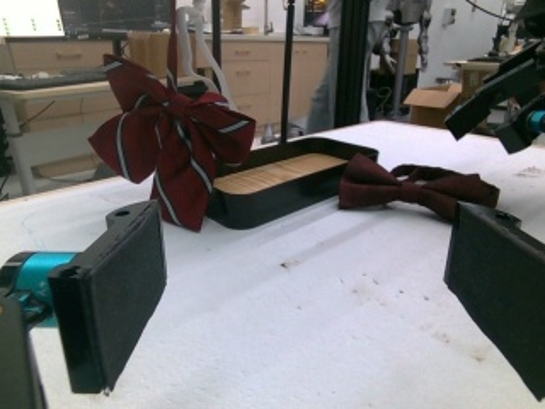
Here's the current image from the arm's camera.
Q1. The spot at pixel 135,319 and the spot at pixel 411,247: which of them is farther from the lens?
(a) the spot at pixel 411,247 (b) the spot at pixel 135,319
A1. a

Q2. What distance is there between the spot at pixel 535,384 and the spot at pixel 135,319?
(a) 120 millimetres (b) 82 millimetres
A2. b

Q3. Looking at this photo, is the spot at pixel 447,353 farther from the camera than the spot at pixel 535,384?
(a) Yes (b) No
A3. a

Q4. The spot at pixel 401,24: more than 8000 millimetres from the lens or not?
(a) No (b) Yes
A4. a

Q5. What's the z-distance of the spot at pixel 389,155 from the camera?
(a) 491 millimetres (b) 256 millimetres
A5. a

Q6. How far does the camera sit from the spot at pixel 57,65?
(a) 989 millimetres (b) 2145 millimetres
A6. b

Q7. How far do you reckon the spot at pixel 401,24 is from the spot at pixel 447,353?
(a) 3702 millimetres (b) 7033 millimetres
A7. a

